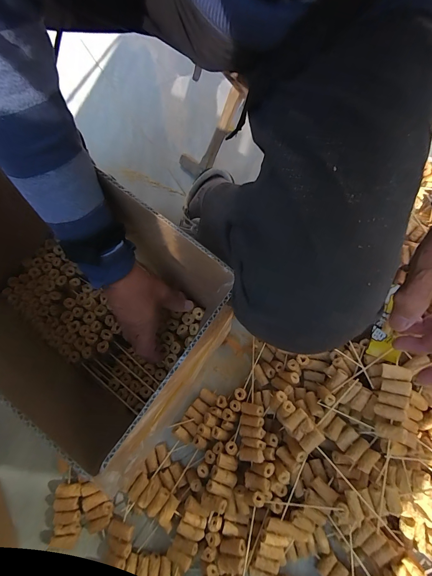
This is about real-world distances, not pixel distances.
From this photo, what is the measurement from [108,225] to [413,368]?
45.9 centimetres

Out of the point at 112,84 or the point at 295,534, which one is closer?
the point at 295,534

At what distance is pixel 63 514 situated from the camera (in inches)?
18.32

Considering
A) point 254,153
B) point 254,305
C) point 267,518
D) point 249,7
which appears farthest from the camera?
point 254,153

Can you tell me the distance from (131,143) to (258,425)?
69.7cm

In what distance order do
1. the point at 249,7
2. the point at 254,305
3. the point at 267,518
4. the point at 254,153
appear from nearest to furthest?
1. the point at 254,305
2. the point at 249,7
3. the point at 267,518
4. the point at 254,153

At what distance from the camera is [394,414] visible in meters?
0.415

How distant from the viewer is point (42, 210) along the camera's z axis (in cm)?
28.6

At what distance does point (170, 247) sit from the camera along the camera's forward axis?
0.326m

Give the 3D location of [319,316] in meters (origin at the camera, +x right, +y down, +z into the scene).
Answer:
(0.076, 0.021, 0.216)

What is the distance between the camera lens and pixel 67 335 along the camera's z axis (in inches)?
18.32

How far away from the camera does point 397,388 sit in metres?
0.417

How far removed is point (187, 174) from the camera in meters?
0.698

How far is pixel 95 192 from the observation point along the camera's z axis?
0.965 ft

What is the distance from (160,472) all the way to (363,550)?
334mm

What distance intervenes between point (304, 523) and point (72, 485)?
1.200 ft

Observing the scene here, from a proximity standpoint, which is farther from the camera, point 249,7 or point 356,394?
point 356,394

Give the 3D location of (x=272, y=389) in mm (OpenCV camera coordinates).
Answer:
(98, 175, 510)

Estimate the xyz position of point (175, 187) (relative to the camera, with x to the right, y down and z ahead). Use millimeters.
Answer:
(-94, -234, 692)

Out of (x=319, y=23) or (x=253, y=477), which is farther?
(x=253, y=477)

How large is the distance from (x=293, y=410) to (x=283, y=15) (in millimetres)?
478

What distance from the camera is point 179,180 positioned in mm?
696

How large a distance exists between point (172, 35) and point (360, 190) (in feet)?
1.067
